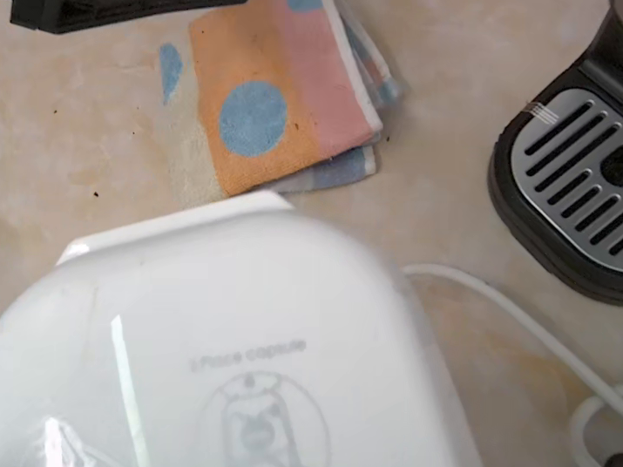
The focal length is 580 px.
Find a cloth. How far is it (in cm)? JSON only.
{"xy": [278, 85], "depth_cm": 36.2}
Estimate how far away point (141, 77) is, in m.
0.441
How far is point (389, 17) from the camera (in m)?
0.410
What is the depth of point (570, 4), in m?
0.383
